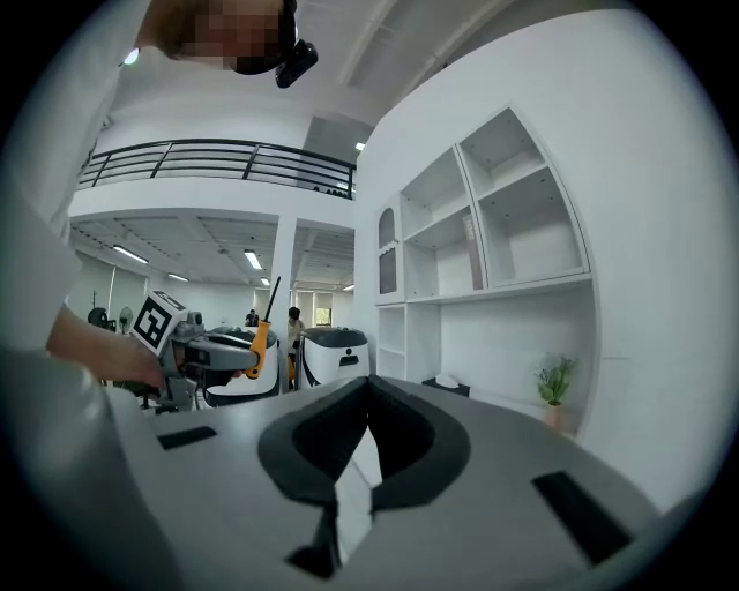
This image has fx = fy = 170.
Q: From this vantage point, how far off is the surface at (401,367)?
A: 1064 mm.
Q: Guess how far the surface at (325,357) is from the lens.
A: 1205 mm.
Q: How far does the camera sit from the screwdriver at pixel (262,335)?
A: 242 mm.
Q: What distance is the surface at (266,364) from the camera at?
A: 1020 mm.
Q: Is the surface at (441,219) more in the foreground than the surface at (319,319)? (yes/no)
A: Yes.
Q: What's the depth to the surface at (274,360)?
A: 1101 mm.
